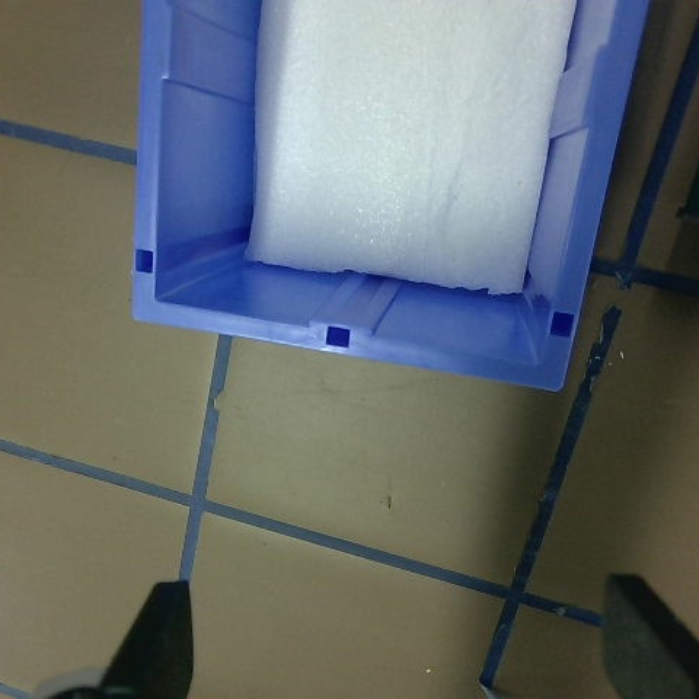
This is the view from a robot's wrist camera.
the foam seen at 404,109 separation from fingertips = 29 centimeters
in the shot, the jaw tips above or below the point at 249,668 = above
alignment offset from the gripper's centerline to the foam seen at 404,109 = right by 2 centimeters, up by 17 centimeters
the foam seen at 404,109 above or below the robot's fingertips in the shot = above
